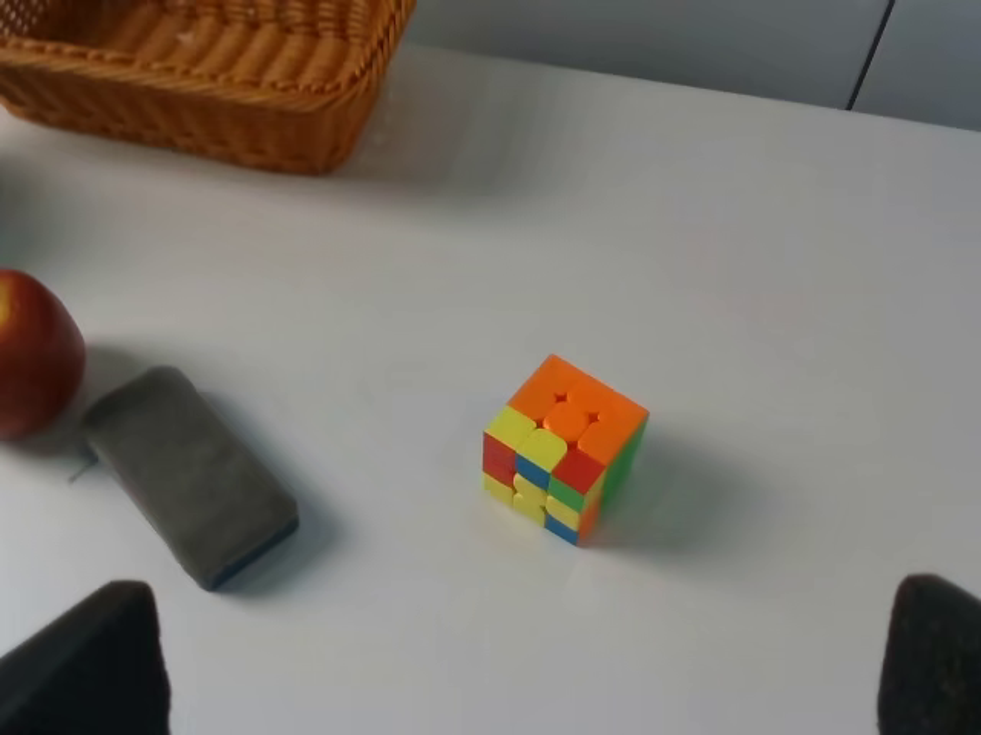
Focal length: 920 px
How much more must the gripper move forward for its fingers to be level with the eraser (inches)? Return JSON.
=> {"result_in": 10.9}
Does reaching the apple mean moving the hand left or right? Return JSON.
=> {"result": "left"}
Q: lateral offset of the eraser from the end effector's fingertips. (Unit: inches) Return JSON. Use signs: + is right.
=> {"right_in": -5.5}
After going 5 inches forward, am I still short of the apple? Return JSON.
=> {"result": true}
